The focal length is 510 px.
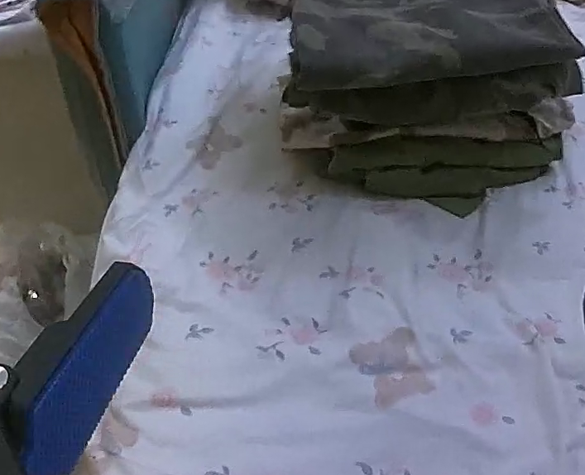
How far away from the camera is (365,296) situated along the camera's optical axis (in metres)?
0.395

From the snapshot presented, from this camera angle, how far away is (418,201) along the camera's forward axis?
1.551 ft

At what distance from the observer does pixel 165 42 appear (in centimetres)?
66.9

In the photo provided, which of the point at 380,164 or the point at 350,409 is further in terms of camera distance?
the point at 380,164

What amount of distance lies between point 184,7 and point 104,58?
18.05 inches

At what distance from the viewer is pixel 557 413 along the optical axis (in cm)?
30.1

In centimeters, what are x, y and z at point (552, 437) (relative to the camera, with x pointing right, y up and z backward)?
(16.2, -14.2, -28.9)

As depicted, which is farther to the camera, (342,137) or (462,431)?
(342,137)

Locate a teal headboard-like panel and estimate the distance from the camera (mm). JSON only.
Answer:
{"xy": [124, 7], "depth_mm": 460}

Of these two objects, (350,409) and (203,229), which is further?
(203,229)

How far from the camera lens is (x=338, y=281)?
0.409 meters

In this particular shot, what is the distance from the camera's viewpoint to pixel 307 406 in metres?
0.329

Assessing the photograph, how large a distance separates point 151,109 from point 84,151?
93 mm

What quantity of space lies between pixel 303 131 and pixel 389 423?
27.7cm

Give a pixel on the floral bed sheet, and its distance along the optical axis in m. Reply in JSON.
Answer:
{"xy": [364, 379], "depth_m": 0.343}

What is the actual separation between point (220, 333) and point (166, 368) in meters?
0.049

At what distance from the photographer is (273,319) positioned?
384 mm

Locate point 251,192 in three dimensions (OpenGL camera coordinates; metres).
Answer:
(-0.040, 0.043, -0.491)

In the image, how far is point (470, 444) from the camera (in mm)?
298
